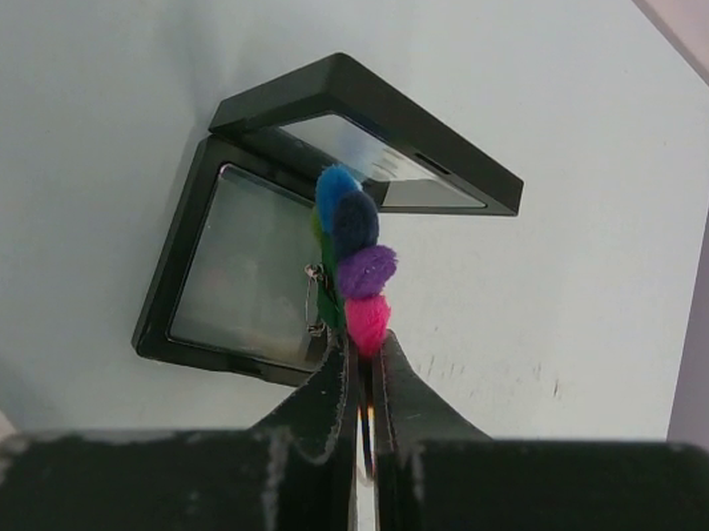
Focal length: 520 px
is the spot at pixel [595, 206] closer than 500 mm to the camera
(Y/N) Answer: Y
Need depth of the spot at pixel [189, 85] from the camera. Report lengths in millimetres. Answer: 158 mm
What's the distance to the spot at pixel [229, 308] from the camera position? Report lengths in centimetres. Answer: 16.8 cm
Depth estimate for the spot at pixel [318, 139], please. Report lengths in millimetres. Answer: 140 mm
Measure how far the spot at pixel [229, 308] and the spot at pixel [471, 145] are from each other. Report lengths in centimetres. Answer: 9.0 cm
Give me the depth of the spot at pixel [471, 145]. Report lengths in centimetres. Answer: 13.2 cm
